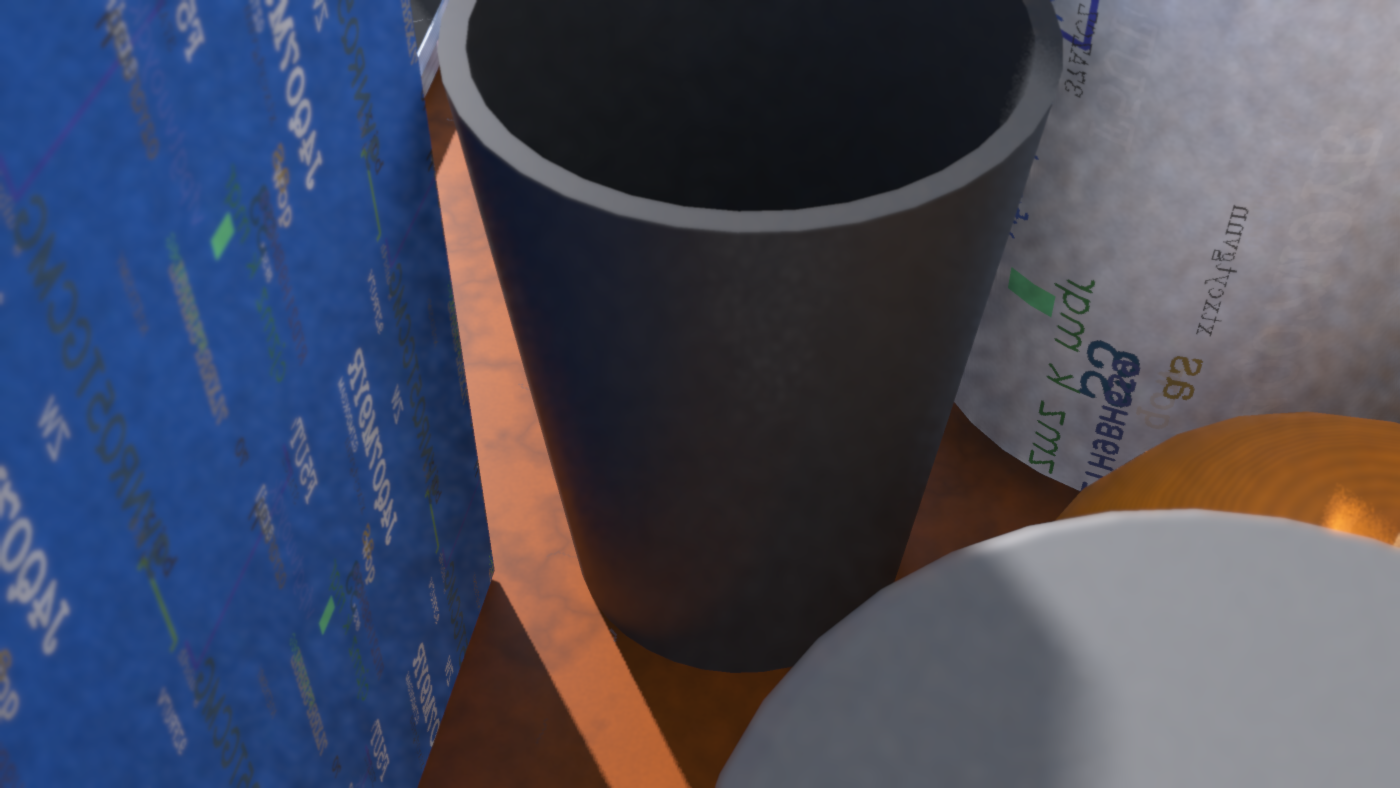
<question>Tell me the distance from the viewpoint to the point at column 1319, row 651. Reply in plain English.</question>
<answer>From where the picture was taken, the point at column 1319, row 651 is about 9.0cm away.</answer>
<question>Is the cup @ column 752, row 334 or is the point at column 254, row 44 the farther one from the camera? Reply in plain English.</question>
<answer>Comparing the point at column 254, row 44 and the cup @ column 752, row 334, the more distant object is the cup @ column 752, row 334.</answer>
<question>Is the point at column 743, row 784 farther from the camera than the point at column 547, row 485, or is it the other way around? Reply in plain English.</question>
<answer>Seen from the camera, of the point at column 743, row 784 and the point at column 547, row 485 the further one is the point at column 547, row 485.</answer>
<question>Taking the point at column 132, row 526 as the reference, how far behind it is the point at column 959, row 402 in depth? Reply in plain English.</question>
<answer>Taking the point at column 132, row 526 as the reference, the point at column 959, row 402 is farther away by 12.8cm.</answer>
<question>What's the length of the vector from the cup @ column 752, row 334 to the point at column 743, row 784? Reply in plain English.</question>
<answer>The distance from the cup @ column 752, row 334 to the point at column 743, row 784 is 9.2cm.</answer>
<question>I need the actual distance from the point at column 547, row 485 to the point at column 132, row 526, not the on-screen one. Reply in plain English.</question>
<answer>Going straight from the point at column 547, row 485 to the point at column 132, row 526 covers 12.8cm.</answer>
